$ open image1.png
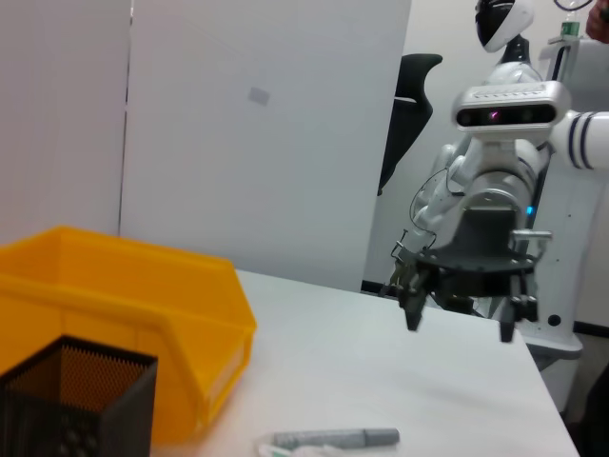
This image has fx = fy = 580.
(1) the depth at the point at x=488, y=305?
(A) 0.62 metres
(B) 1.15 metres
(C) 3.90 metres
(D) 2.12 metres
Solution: (D)
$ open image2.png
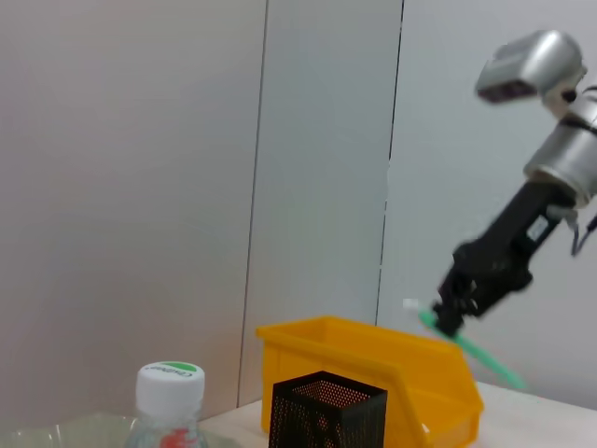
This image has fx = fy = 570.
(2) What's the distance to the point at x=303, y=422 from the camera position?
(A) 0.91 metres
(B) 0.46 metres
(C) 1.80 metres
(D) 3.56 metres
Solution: (B)
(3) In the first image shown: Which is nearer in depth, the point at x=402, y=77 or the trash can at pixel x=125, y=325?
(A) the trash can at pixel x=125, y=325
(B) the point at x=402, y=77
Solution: (A)
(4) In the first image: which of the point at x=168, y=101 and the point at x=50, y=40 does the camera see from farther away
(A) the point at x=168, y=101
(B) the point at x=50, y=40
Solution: (A)
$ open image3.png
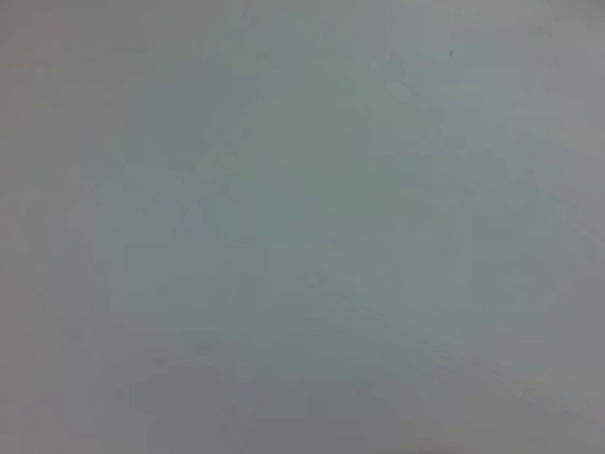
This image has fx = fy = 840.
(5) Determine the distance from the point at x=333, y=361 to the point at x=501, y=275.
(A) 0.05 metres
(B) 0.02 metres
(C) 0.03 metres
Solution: (A)
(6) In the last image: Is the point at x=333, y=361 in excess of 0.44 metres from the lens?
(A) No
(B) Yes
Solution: (A)
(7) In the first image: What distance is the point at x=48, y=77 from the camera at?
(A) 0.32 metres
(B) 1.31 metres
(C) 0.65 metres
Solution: (C)
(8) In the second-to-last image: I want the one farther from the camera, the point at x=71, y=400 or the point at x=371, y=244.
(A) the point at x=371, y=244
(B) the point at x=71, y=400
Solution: (A)
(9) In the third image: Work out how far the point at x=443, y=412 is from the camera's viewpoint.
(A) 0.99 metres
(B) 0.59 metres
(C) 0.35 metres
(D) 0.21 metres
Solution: (D)
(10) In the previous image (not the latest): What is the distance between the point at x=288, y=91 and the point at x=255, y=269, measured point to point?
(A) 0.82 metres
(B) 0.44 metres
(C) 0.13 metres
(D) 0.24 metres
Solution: (D)
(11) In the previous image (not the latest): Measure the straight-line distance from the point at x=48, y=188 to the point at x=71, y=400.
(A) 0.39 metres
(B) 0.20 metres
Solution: (B)
